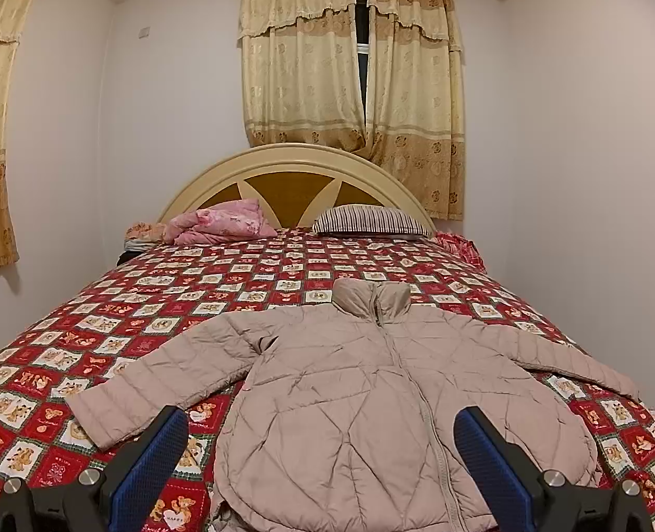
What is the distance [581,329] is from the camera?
1.307m

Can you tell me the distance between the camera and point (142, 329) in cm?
63.7

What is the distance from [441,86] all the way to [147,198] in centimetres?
204.8

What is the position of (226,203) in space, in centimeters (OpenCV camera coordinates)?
(-59.9, -38.7, 183.4)

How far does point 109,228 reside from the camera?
6.343 ft

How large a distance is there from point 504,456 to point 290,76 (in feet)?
7.016

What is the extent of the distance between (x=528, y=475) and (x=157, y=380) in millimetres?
494

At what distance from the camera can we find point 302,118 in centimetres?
184.7

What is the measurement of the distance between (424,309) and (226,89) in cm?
185.5

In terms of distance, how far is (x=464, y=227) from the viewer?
2037 millimetres

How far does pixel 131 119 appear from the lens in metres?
1.764

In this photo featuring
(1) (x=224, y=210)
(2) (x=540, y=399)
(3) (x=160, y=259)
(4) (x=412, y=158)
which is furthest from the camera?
(4) (x=412, y=158)

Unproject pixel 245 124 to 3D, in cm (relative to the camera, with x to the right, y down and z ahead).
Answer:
(-49.6, -90.2, 183.3)

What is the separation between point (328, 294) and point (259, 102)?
150.2cm

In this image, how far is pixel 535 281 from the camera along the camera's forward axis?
174.4 cm

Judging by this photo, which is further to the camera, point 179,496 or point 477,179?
point 477,179

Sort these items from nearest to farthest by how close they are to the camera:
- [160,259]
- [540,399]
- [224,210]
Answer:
[540,399] → [160,259] → [224,210]

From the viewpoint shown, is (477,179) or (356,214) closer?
(356,214)

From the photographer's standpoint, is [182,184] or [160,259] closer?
[160,259]

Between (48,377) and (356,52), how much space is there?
2.146 metres

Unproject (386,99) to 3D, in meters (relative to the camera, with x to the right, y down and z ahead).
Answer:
(0.364, -1.045, 1.775)

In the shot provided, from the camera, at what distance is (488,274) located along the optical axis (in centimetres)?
212.5

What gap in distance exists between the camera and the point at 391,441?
0.284 metres
